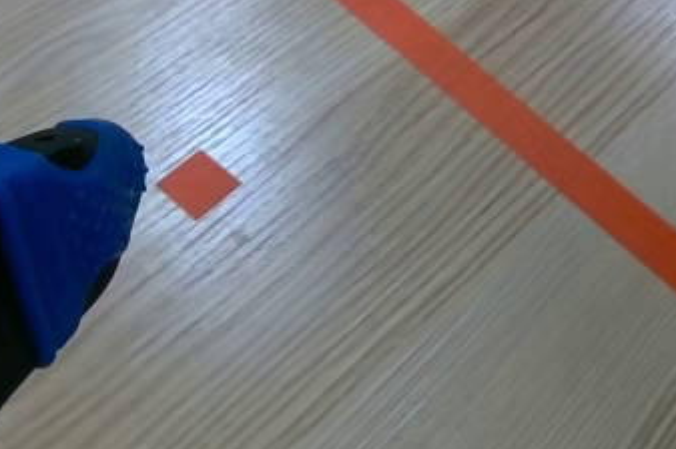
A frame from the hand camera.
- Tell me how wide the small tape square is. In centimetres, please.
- 1.9 centimetres
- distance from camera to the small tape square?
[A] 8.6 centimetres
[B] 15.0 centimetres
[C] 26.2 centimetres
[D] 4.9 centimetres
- C
